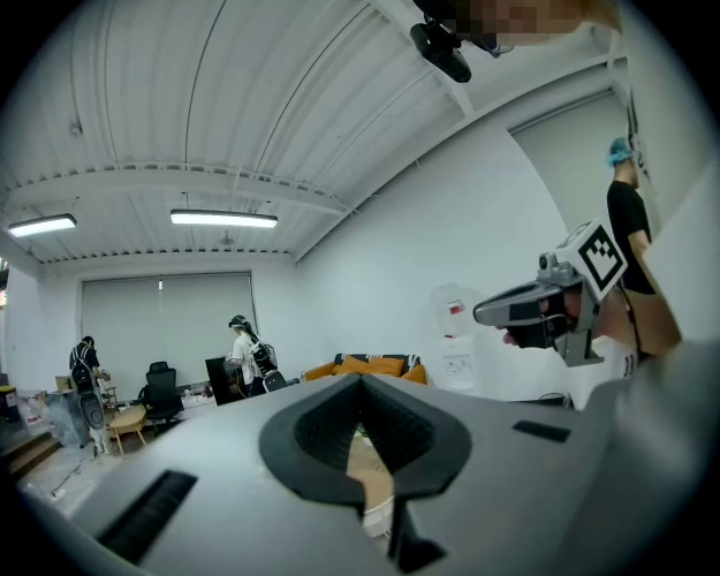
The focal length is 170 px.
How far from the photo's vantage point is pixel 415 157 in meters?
1.638

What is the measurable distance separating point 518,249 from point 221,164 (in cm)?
296.9

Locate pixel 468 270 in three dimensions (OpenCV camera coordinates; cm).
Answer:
(107.2, -17.7, 156.0)

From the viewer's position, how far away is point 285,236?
10.402 ft

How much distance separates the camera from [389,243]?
7.242 feet

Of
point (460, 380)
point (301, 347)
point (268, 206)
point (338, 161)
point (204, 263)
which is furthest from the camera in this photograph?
point (301, 347)

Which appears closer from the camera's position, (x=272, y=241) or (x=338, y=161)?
(x=338, y=161)

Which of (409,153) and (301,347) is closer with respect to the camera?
(409,153)

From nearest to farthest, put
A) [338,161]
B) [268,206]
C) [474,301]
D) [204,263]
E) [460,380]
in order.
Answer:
[460,380] < [474,301] < [338,161] < [268,206] < [204,263]

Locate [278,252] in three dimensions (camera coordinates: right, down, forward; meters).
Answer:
(-1.885, -0.812, 3.754)

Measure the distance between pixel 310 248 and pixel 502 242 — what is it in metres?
3.147

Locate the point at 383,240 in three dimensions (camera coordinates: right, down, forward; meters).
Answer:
(0.309, -0.643, 2.276)

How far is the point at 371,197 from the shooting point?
7.789 ft

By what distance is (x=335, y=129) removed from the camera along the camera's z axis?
4.415 ft

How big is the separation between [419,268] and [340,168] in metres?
1.559

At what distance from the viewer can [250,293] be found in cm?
338.1

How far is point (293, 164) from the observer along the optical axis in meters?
1.633

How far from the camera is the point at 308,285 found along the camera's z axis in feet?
12.325

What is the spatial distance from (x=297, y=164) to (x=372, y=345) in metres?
2.563

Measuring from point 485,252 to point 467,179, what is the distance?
796 millimetres

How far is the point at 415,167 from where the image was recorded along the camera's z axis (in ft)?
6.065

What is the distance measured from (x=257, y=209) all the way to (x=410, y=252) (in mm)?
2193

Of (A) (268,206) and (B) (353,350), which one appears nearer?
(A) (268,206)
